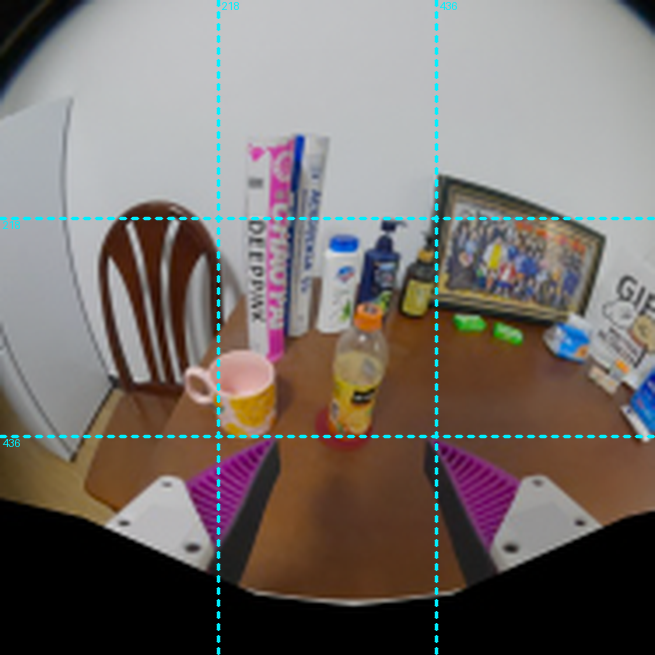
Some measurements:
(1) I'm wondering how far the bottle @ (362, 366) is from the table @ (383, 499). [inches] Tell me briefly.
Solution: About 7.6in.
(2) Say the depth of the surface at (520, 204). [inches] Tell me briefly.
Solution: I'd estimate 25.9in.
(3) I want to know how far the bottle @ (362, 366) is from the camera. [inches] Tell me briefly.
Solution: Close to 13.4in.
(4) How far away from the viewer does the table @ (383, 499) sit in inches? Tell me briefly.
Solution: It's roughly 14.3in from the lens.
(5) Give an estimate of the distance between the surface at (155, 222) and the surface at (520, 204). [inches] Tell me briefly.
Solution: Estimated: 38.7in.
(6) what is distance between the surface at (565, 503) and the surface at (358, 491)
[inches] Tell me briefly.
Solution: Somewhere around 14.0in.
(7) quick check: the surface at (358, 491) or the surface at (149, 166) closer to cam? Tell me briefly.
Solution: Looks like the surface at (358, 491).
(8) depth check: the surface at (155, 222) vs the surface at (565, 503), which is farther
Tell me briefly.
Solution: I'd go with the surface at (155, 222).
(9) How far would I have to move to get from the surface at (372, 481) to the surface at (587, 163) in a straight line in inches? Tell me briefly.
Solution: Roughly 41.5in.
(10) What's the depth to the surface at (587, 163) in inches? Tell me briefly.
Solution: Around 22.3in.
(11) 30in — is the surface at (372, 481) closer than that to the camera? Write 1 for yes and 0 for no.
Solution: 1
